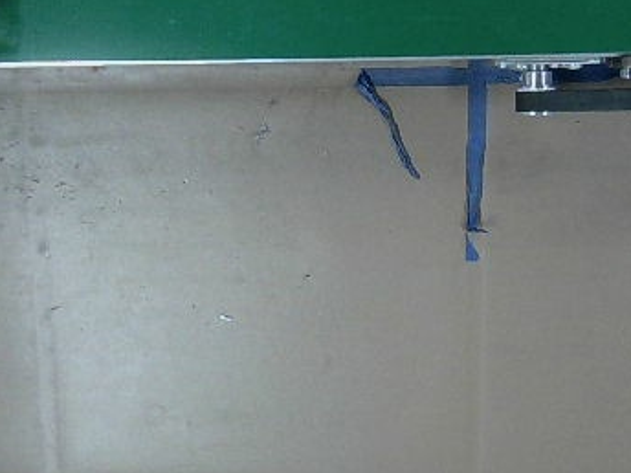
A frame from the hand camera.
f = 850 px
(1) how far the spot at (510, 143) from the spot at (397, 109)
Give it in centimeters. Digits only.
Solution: 6.5
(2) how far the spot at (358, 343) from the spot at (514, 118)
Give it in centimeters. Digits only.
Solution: 15.3
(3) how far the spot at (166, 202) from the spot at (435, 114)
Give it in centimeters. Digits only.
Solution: 15.8
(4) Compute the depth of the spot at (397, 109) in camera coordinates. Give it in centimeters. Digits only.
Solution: 46.1
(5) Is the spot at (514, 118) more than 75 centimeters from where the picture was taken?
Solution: No
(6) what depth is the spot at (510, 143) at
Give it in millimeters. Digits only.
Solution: 459
